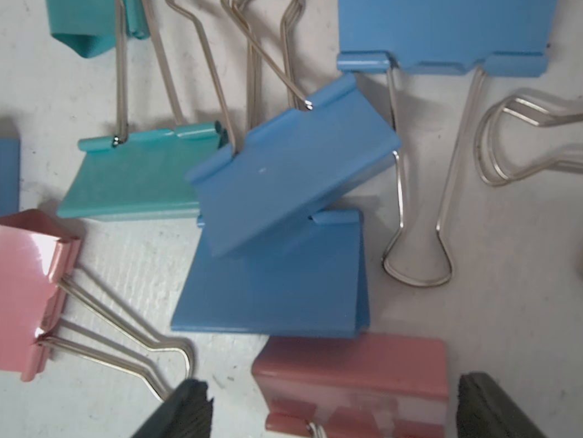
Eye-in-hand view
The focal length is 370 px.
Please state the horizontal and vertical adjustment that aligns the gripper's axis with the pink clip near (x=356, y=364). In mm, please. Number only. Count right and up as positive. [+8, +7]
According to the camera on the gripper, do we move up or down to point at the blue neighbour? up
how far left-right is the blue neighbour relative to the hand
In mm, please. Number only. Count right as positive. -14
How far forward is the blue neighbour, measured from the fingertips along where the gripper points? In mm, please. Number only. 11
